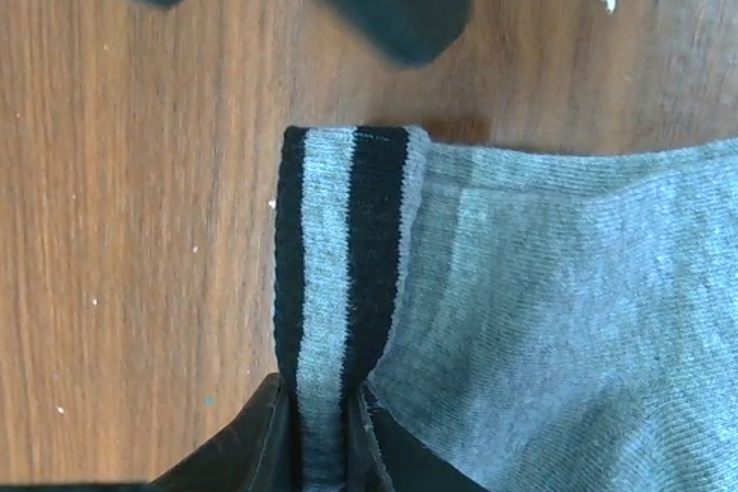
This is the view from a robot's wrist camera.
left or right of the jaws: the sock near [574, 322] Right.
